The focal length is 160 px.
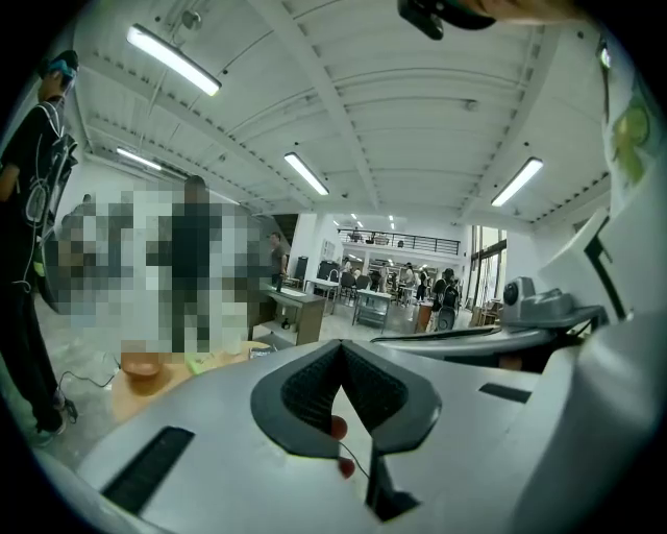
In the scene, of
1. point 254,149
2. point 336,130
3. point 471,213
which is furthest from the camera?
point 471,213

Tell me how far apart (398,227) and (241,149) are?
4.791 meters

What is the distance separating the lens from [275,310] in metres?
2.062

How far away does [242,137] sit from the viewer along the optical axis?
1.860 m

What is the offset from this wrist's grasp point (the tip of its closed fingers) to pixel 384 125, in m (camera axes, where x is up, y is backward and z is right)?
(1.696, -1.343, 0.541)

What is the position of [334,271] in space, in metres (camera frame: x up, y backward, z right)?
(-0.178, -3.989, -0.087)

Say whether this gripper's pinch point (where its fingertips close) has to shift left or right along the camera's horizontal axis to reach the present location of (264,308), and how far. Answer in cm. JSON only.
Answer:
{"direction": "left", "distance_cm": 95.1}

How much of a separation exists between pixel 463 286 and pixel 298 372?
24.671ft

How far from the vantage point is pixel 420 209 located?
318.2cm

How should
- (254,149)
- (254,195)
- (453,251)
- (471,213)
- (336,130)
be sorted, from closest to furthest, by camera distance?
(336,130), (254,149), (471,213), (254,195), (453,251)

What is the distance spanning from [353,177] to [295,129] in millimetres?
1346

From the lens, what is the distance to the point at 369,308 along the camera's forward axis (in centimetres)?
340.5

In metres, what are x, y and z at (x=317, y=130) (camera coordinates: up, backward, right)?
(1.792, -1.718, -0.269)

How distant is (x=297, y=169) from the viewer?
7.168 feet

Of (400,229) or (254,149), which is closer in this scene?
(254,149)

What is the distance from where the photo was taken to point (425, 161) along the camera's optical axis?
6.092 feet

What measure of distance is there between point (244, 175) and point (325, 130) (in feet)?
8.113

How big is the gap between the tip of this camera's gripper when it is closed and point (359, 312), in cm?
355.0

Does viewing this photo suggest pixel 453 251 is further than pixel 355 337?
Yes

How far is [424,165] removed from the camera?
1949 mm

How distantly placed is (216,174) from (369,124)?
12.379ft

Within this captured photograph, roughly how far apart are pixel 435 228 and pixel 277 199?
5.280 metres

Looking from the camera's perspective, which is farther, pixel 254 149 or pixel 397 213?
pixel 397 213

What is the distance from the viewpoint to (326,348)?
0.308 ft

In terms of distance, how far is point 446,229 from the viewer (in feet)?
16.072

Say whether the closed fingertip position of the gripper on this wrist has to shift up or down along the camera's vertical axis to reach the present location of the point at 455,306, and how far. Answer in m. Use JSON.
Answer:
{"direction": "down", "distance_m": 0.841}

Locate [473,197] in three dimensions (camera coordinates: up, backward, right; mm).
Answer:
(1148, -2063, 2325)
